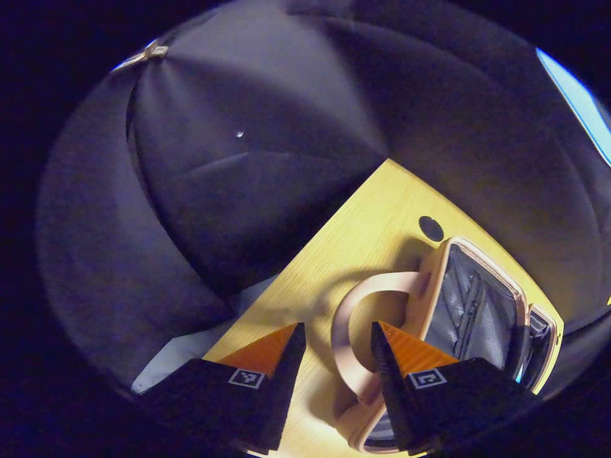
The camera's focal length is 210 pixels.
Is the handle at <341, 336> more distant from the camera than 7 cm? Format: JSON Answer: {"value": true}
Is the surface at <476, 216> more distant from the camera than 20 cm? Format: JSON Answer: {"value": true}
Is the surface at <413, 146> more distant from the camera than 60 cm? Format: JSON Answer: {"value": false}
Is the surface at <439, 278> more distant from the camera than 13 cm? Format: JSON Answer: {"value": true}
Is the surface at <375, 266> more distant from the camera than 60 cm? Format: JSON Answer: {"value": false}
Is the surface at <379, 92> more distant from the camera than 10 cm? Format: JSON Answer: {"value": true}
